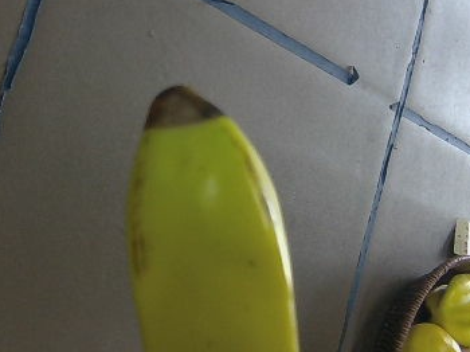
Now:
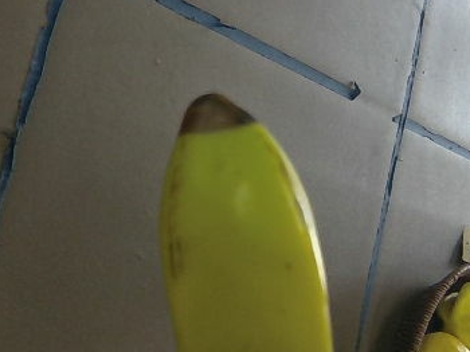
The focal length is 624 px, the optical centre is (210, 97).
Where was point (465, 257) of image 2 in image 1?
[456, 249]
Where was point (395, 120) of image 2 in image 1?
[392, 107]
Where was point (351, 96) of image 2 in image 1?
[349, 80]
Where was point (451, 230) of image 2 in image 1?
[444, 222]
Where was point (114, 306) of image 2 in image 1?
[97, 281]
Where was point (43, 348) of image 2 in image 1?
[22, 319]
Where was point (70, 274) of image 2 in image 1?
[53, 246]
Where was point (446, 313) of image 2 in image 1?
[434, 304]
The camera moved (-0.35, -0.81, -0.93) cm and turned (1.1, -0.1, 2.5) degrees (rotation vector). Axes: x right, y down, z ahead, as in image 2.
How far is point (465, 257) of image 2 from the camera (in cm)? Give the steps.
Same point in image 1: (456, 249)
Lens distortion: small
With the camera's turn undone = (456, 249) rotated by (-1.1, 0.1, -2.5) degrees = (465, 251)
Shift in y = 251 - 257 = -6 px, too small to triangulate
Depth by eye ≈ 72.7 cm
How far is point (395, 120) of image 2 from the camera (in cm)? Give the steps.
Same point in image 1: (392, 107)
Lens distortion: small
With the camera's turn undone = (392, 107) rotated by (-1.1, 0.1, -2.5) degrees = (394, 111)
Shift in y = 111 - 120 = -9 px, too small to triangulate
Depth by eye ≈ 61.3 cm
